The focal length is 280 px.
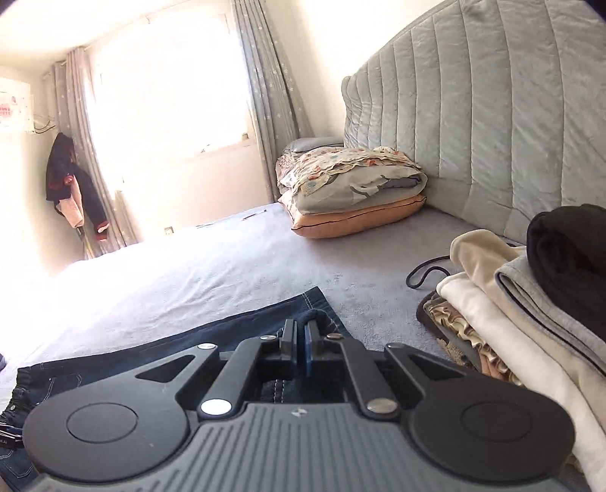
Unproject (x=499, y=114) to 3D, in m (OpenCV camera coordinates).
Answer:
(0.439, -0.316, 0.446)

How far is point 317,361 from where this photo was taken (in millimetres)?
95

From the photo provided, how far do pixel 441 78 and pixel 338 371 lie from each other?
856mm

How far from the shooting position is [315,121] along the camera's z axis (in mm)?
2373

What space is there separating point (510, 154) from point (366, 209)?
0.425m

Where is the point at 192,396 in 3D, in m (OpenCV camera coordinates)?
(-0.028, 0.036, 0.064)

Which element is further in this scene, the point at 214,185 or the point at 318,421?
the point at 214,185

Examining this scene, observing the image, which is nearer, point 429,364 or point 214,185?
point 429,364

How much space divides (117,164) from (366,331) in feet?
9.674

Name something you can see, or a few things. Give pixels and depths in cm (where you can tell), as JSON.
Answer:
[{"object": "black cord", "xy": [425, 273]}, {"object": "padded grey headboard", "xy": [492, 114], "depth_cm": 46.9}]

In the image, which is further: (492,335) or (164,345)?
(164,345)

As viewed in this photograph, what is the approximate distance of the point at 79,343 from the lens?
57.3 centimetres

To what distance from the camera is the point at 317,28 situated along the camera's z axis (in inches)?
63.22

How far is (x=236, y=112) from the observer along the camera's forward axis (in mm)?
2395

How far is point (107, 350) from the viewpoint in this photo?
0.524 metres

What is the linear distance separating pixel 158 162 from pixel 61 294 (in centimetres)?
176.5

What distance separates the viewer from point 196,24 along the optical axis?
197.8 centimetres

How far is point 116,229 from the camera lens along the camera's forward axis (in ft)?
7.744
